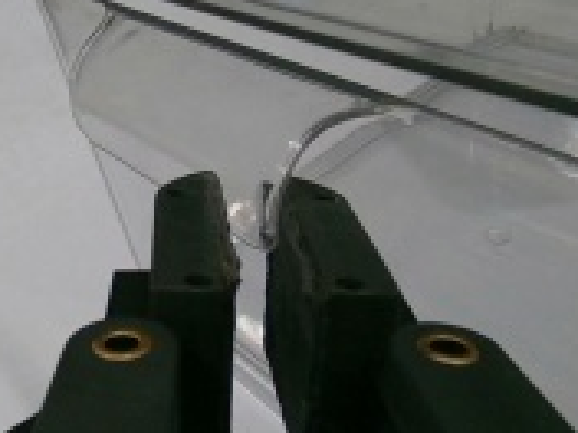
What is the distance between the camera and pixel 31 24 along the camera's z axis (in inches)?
17.05

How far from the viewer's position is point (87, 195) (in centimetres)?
27.8

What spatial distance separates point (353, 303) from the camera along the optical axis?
0.078 m

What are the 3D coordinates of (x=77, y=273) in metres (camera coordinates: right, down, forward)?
(-0.074, 0.020, 0.243)

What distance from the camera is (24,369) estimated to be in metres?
0.212

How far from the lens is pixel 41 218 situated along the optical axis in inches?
10.68

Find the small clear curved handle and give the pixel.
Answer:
(274, 195)

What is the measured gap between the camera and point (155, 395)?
64 mm

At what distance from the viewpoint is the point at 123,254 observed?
0.248 meters

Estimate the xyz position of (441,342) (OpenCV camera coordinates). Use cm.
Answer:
(1.5, 1.3, 7.6)

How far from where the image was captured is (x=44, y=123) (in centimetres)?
33.1
